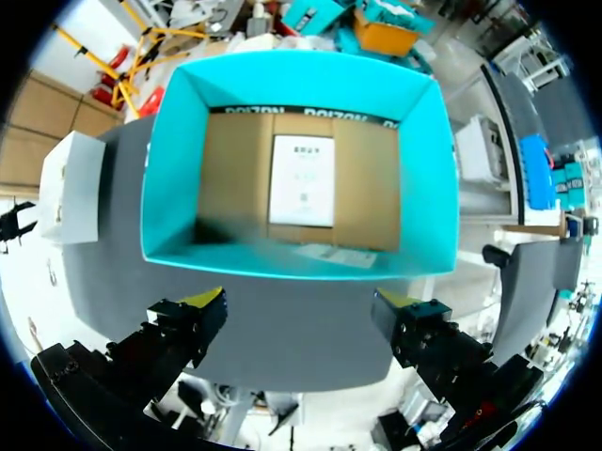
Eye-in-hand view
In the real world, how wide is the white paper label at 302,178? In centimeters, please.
11.2 cm

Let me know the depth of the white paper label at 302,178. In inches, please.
13.7 in

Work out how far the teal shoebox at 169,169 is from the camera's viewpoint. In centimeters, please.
24.0 cm

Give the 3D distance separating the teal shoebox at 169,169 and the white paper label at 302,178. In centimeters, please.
22.3 cm

